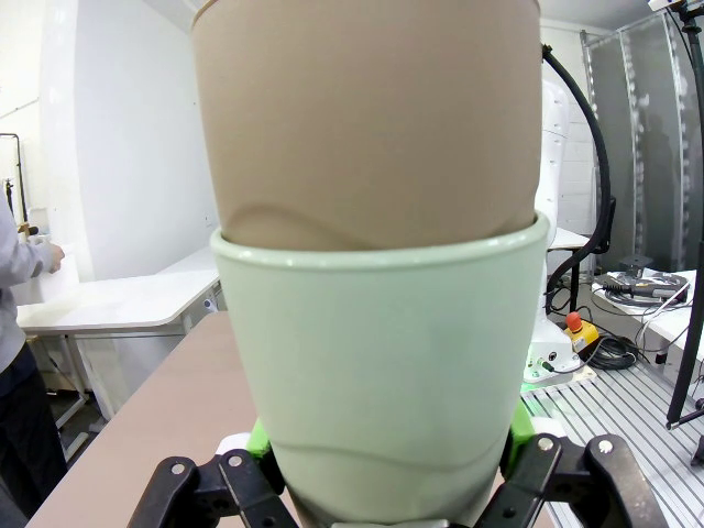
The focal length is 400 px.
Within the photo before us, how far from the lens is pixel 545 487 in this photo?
0.078 metres

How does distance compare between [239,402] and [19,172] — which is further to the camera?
[19,172]

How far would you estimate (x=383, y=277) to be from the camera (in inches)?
2.56

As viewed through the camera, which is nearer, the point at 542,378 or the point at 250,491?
the point at 250,491

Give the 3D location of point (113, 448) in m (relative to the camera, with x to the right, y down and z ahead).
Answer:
(-0.350, 0.256, 0.468)

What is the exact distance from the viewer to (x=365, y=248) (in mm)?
66

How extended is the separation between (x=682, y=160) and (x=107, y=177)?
3.924 m

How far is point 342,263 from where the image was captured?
0.065 metres

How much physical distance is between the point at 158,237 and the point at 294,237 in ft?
8.991

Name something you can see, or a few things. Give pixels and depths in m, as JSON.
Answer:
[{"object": "mint cup", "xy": [385, 364], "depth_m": 0.071}]

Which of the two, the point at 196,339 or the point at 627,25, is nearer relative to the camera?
the point at 196,339

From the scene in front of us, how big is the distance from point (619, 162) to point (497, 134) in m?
4.032

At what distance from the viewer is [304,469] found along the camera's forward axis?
88mm

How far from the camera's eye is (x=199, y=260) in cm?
252.5

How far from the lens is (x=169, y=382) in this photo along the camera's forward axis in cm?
66.6

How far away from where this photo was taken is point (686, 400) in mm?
586

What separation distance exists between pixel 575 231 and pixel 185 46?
4.015m

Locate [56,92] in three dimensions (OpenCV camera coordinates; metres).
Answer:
(-1.516, -0.916, 1.478)
